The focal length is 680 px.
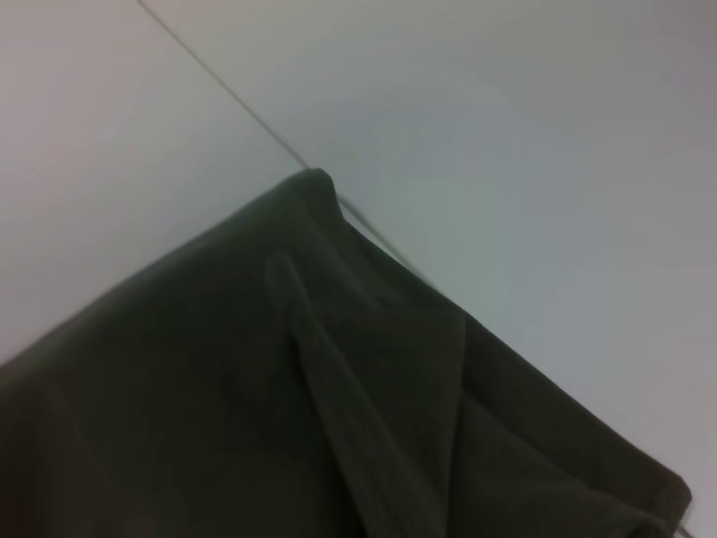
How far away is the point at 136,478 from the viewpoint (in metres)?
0.260

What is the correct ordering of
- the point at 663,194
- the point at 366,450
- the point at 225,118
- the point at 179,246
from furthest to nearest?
the point at 663,194 > the point at 225,118 > the point at 179,246 > the point at 366,450

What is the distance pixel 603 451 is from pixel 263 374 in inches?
6.49

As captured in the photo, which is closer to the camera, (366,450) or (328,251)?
(366,450)

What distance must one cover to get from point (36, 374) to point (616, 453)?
0.857 ft

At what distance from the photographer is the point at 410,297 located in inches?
13.92

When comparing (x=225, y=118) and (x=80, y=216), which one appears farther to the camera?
(x=225, y=118)

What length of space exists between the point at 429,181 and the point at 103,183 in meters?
0.185

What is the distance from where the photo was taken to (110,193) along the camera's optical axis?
1.131ft

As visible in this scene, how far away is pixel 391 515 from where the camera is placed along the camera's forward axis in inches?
10.85

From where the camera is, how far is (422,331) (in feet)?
1.105

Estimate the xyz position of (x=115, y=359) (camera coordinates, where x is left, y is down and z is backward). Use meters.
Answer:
(0.105, 0.037, -0.286)

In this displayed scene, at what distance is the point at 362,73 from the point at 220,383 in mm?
259

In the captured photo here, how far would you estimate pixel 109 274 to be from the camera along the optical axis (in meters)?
0.315

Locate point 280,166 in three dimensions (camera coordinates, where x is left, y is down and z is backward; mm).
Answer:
(49, -60, -390)

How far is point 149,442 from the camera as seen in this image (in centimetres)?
27.0

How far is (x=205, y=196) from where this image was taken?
0.361 meters

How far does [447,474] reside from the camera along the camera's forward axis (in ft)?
0.972

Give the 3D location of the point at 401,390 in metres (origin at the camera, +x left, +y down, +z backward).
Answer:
(-0.017, 0.056, -0.315)

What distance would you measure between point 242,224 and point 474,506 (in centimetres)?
17.7

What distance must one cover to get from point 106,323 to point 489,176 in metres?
0.249

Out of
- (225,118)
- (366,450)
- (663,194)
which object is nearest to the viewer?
(366,450)

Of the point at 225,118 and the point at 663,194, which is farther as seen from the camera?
the point at 663,194
